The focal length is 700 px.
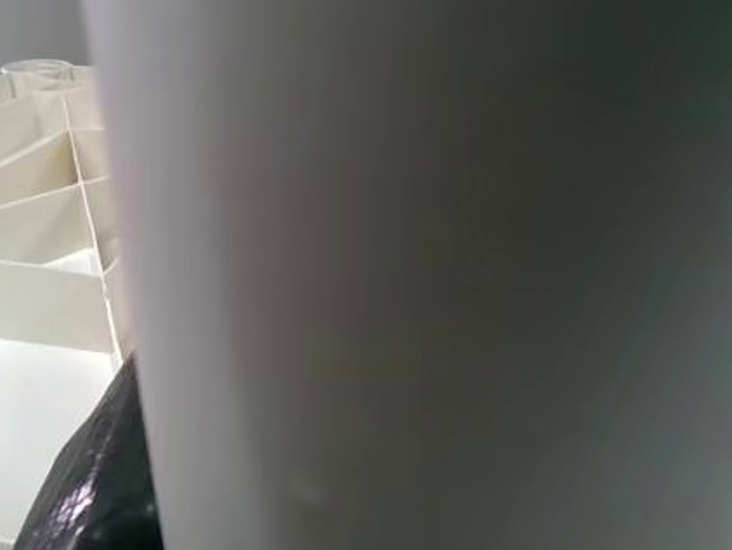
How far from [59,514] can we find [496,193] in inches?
1.75

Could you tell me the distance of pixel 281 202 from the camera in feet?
0.164

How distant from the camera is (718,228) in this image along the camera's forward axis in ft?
0.170

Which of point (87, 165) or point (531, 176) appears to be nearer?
point (531, 176)

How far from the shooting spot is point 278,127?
1.86 inches

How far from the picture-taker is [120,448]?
0.062 meters

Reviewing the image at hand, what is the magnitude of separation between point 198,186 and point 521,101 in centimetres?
2.3

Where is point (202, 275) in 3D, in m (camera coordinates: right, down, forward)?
(-0.013, 0.000, 0.054)

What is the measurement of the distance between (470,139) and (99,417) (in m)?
0.042

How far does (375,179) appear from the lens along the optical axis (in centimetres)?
4.9

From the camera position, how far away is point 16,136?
448 millimetres

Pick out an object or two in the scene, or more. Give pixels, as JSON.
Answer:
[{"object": "leg", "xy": [448, 243]}]

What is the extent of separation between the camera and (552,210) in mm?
50

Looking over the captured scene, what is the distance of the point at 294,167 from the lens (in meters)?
0.049

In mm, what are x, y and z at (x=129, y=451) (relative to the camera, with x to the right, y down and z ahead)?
(-21, 16, 63)
